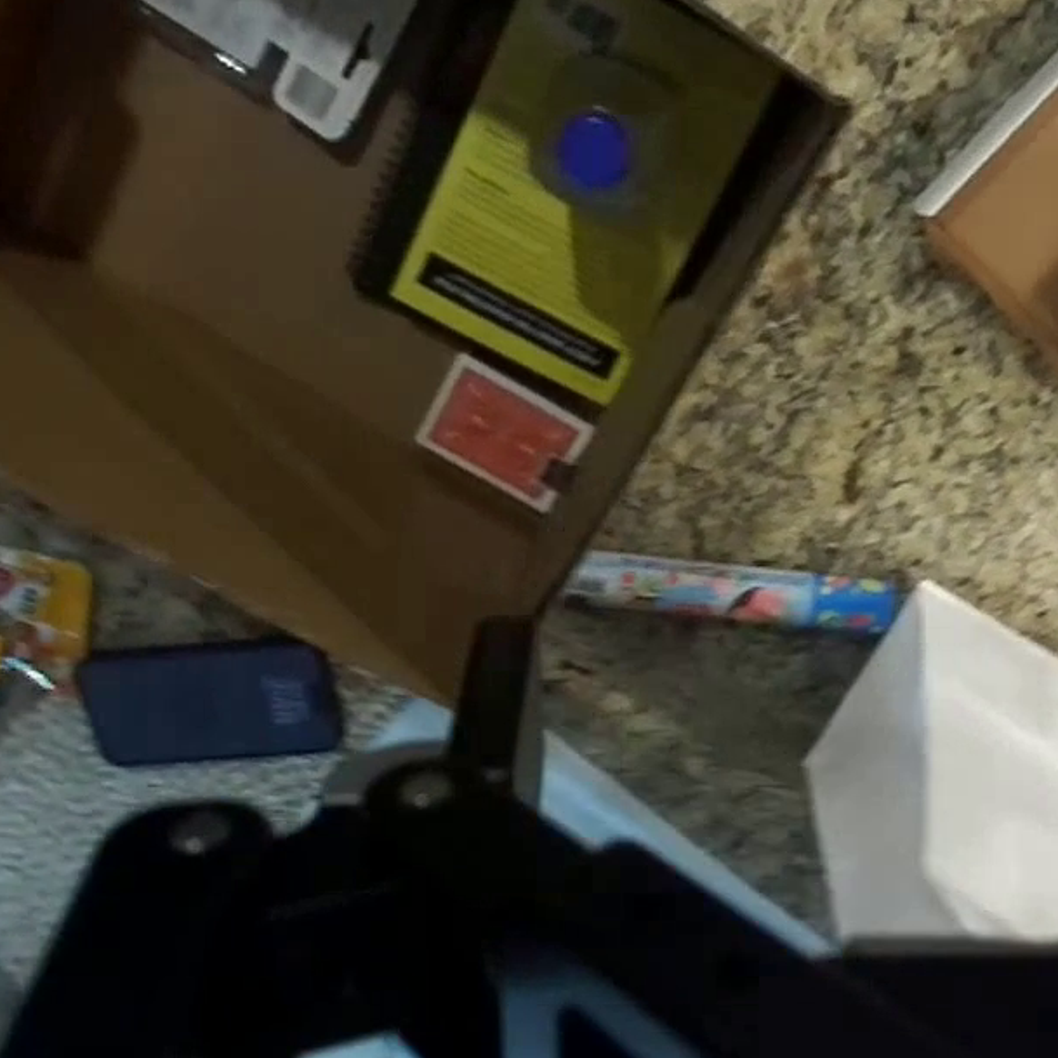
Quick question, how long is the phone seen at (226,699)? roughly 5.9 inches
